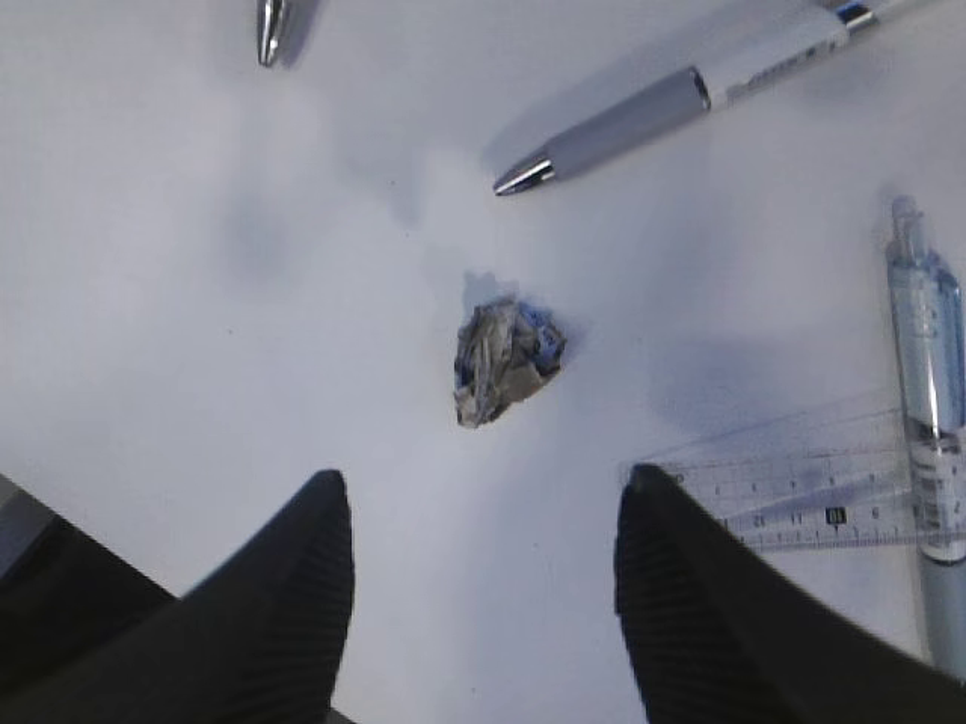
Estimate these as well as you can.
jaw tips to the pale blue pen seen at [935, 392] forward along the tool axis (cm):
6.6
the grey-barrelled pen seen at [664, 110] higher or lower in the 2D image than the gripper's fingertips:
higher
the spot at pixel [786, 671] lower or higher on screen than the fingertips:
lower
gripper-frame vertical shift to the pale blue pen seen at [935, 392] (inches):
0.8 down
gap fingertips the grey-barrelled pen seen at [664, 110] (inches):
4.3
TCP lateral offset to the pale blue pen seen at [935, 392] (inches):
4.7 right
